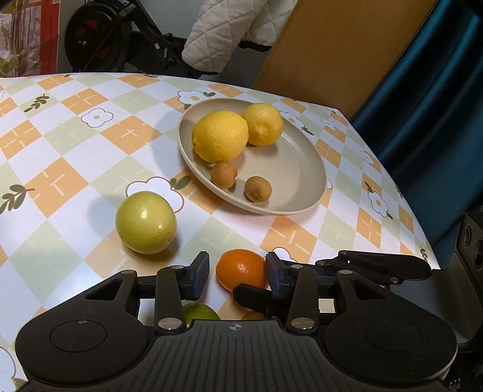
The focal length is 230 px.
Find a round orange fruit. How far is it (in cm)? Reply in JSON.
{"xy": [241, 269], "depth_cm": 15.9}
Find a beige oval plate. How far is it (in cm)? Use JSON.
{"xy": [302, 169], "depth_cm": 30.4}
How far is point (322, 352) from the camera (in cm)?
4.6
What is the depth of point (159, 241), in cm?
15.4
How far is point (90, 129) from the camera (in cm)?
22.0
